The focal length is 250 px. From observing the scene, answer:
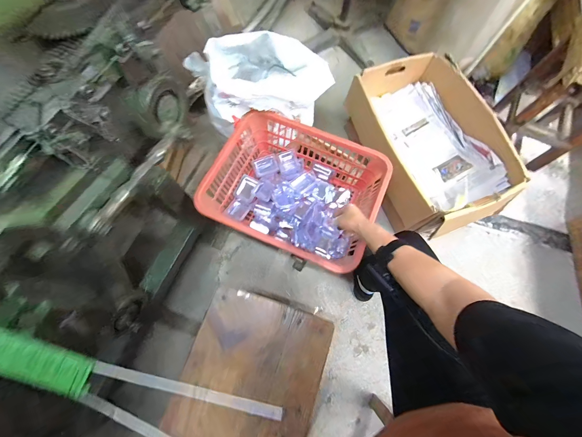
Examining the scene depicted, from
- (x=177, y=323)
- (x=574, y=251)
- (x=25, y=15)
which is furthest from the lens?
(x=574, y=251)

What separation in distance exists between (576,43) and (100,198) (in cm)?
152.1

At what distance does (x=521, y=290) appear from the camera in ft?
3.284

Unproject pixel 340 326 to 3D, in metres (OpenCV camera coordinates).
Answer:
(0.183, 0.402, 0.924)

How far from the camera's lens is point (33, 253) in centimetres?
40.7

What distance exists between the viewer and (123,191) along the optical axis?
0.460m

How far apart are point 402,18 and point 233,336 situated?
1.744 meters

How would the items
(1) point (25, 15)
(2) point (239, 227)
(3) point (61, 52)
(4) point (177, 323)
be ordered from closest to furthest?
(1) point (25, 15)
(3) point (61, 52)
(2) point (239, 227)
(4) point (177, 323)

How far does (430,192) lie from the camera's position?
3.072 feet

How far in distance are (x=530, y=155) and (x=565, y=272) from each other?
621mm

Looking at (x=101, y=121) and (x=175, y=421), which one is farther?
(x=175, y=421)

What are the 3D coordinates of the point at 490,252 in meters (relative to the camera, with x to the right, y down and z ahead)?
(0.849, 0.144, 1.057)

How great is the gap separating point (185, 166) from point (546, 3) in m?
1.813

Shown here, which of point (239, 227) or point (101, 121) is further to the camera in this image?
point (239, 227)

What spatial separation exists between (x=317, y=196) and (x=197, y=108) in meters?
0.775

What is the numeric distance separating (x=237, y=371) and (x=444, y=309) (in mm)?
366

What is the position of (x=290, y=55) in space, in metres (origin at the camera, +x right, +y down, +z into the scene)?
(-0.001, -0.521, 0.792)

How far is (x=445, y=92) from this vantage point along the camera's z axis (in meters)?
1.019

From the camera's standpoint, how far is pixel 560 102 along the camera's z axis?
1.130 metres

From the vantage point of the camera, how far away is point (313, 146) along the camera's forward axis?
0.837 m

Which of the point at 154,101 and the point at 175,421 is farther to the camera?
the point at 154,101

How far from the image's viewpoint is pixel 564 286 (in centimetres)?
101.4

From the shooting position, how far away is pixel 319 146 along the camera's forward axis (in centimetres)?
83.9
